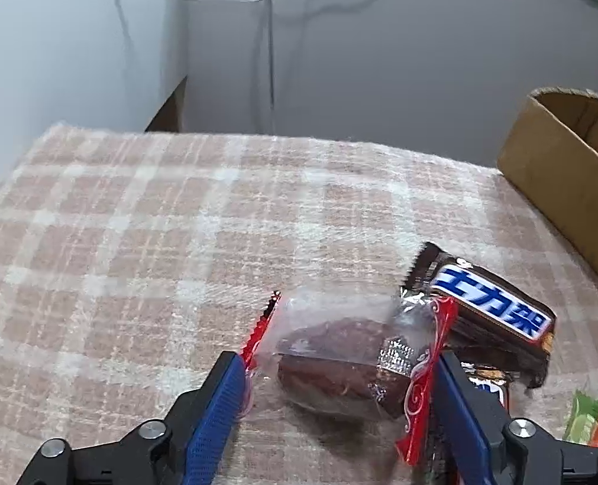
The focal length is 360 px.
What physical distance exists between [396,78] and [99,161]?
0.504 m

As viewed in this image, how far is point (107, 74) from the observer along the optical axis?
321 mm

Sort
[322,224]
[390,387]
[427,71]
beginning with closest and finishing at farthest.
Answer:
[390,387] < [322,224] < [427,71]

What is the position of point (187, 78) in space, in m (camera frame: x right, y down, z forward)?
(-0.201, -0.288, 0.573)

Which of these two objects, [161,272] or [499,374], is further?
[161,272]

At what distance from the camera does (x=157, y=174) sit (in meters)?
0.190

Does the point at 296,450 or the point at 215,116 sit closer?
the point at 296,450

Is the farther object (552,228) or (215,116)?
(215,116)

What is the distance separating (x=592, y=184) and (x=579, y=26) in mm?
534

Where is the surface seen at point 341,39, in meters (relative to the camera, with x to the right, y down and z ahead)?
(0.059, -0.323, 0.510)

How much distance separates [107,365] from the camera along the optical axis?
0.120 meters

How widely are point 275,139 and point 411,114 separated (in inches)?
18.35

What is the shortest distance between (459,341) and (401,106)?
548mm

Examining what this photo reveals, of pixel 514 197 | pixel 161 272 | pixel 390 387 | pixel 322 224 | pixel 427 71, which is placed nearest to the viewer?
pixel 390 387

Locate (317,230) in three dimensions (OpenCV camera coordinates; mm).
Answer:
(9, -6, 171)

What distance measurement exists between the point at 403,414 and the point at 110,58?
0.407 meters

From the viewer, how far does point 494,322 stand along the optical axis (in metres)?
0.122

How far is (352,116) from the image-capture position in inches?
24.07

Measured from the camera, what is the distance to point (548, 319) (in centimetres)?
12.3

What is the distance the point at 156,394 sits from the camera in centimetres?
11.5

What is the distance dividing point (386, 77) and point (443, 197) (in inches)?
17.18

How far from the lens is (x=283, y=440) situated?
0.358 ft

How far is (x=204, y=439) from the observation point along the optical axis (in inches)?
2.92
